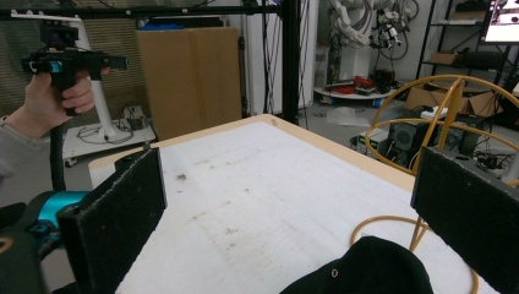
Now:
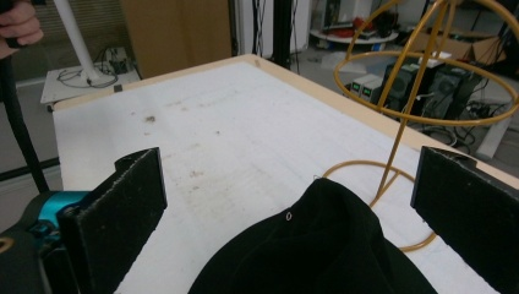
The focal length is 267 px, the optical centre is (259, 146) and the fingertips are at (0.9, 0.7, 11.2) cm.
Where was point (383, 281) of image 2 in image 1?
out of view
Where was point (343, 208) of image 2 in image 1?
[402, 265]
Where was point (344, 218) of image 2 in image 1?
[406, 273]
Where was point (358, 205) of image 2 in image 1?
[415, 262]
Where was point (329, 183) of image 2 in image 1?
[378, 240]
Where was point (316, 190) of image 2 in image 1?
[365, 247]
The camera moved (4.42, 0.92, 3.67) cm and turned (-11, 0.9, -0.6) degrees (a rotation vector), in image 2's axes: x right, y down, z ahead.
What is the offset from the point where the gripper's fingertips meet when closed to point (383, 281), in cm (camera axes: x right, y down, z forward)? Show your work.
In image 1: out of view, so can't triangulate
Depth ≈ 13.4 cm
Right of the camera = (x − centre x) × depth / focal length = (383 − 259) × 13.4 / 267 = 6.2 cm
Down from the camera = (y − centre y) × depth / focal length = (281 − 146) × 13.4 / 267 = 6.8 cm
Offset = (right, down, depth) − fingertips = (6.2, 6.8, 13.4) − (0.9, 0.7, 11.2) = (5.3, 6.1, 2.2) cm
Between the fingers? no
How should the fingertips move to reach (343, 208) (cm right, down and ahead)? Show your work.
In image 1: (402, 265)
Lens distortion: small
Without the rotation = (402, 265) rotated by (11, -0.9, 0.6) degrees = (387, 208)
Parallax in x = 387 − 343 = 44 px
Pixels from centre = 387 − 259 = 128 px
Depth = (focal length × move right − pixels from centre × move ahead) / parallax = (267 × 4.42 − 128 × 3.67) / 44 = (1180.14 − 469.76) / 44 = 710.38 / 44 = 16.1 cm
Right of the camera = (x − centre x) × depth / focal length = (343 − 259) × 16.1 / 267 = 5.1 cm
Down from the camera = (y − centre y) × depth / focal length = (208 − 146) × 16.1 / 267 = 3.7 cm
Offset = (right, down, depth) − fingertips = (5.1, 3.7, 16.1) − (0.9, 0.7, 11.2) = (4.2, 3.0, 4.9) cm
Between the fingers? no
